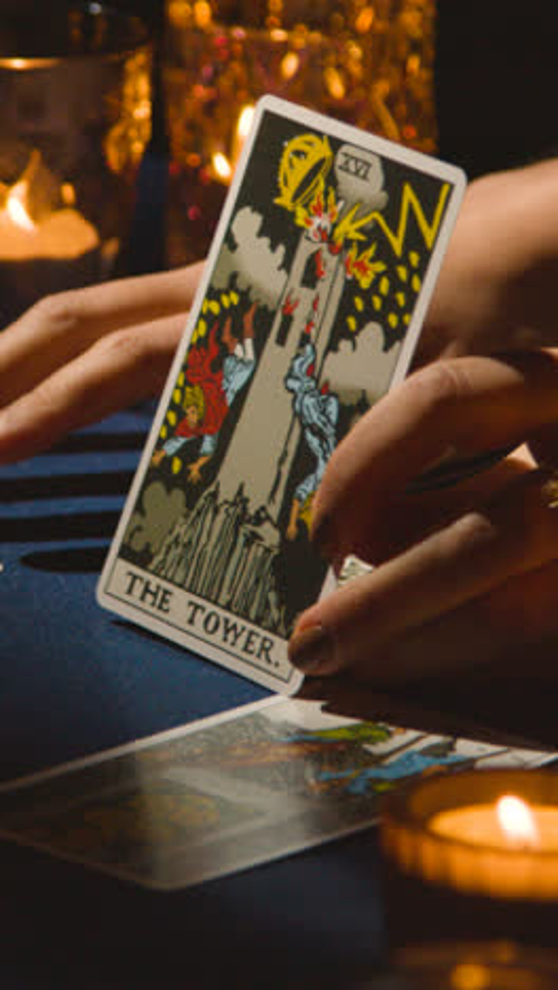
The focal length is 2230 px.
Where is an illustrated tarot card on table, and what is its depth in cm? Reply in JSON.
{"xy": [277, 381], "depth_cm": 49.1}
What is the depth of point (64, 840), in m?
0.405
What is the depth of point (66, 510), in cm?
57.5
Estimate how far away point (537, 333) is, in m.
0.519
